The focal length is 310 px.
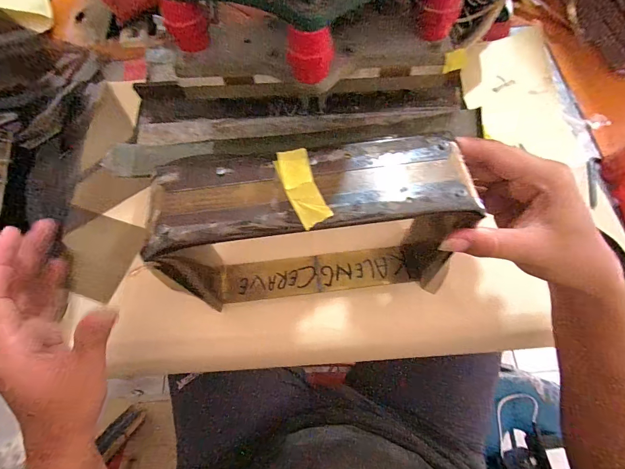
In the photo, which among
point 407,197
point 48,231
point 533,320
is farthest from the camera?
point 533,320

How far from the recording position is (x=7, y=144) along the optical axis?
1.417 ft

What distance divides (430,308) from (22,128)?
60.6 centimetres

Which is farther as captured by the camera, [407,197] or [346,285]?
[346,285]

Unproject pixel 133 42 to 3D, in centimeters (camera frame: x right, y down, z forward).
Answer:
(-30.3, -32.6, 53.3)

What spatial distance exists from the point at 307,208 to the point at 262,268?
0.189 metres

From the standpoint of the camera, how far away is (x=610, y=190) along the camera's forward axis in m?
0.405

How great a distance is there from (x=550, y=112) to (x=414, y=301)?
34.1cm

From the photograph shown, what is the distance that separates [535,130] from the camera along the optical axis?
435 mm

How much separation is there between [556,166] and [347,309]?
23.1 cm

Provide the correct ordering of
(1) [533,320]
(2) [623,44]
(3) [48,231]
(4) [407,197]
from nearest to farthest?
1. (4) [407,197]
2. (3) [48,231]
3. (1) [533,320]
4. (2) [623,44]

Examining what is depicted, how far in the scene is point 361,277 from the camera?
14.26 inches

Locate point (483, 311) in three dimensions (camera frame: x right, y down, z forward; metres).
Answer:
(0.191, 0.086, 0.353)

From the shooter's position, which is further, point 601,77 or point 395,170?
point 601,77

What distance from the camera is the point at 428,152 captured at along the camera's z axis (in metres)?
0.219

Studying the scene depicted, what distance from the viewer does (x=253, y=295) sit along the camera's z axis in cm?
36.1

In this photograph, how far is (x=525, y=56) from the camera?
47.2 centimetres

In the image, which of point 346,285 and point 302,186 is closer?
point 302,186

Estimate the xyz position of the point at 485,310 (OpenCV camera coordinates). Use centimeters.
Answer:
(19.3, 8.5, 35.2)

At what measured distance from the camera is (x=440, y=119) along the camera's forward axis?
33.9 cm

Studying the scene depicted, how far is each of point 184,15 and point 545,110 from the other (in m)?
0.471

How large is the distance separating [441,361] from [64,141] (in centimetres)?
70.5

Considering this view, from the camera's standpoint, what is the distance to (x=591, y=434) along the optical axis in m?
0.280
